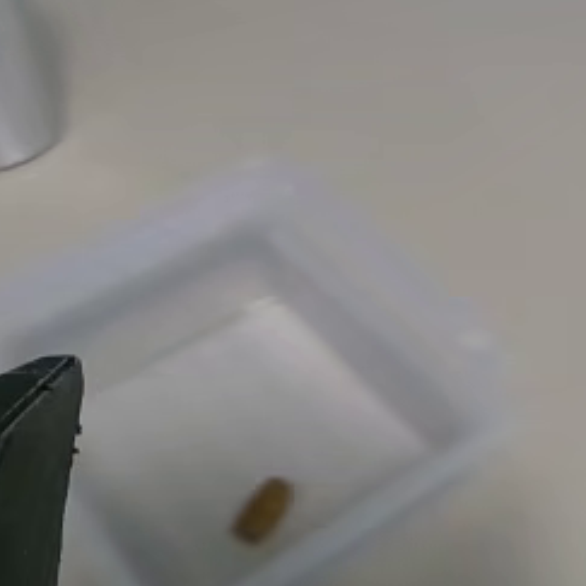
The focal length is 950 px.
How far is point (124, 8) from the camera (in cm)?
46.0
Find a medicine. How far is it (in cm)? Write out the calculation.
Pixel: (264, 512)
Edges: (244, 540), (284, 480)
Apparent size = sqrt((284 - 244)^2 + (540 - 480)^2) = 72 px
True size ≈ 1.9 cm
Depth = focal length * true size / apparent size = 950 * 1.9 / 72 = 25.1 cm
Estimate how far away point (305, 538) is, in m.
0.242
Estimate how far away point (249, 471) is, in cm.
25.9
